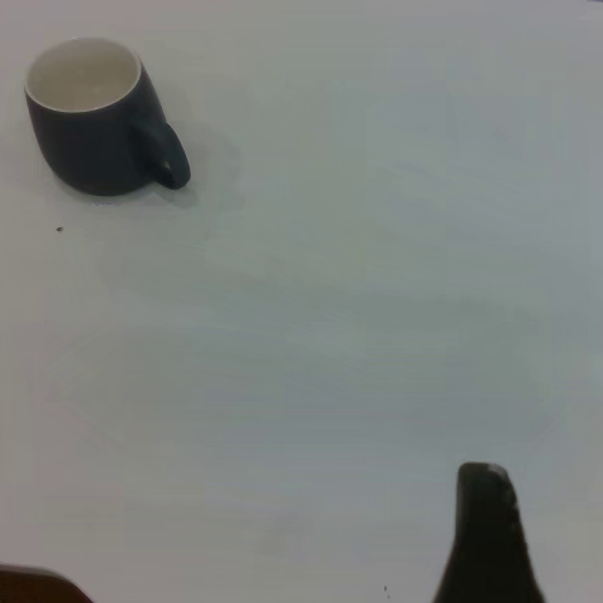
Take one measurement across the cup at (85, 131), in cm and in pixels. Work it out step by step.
Real size ≈ 9.3 cm
Opposite edges: (43, 152), (157, 97)
Size in pixels = √((157 - 43)² + (152 - 97)²) = 127 px
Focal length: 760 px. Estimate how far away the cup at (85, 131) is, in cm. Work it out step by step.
Distance = focal length × real size / size in pixels = 760 × 9.3 / 127 = 55.7 cm
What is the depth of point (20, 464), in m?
0.49
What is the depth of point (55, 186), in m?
0.60
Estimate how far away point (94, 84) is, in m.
0.56
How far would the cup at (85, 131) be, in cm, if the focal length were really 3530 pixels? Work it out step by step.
Distance = focal length × real size / size in pixels = 3530 × 9.3 / 127 = 258.5 cm
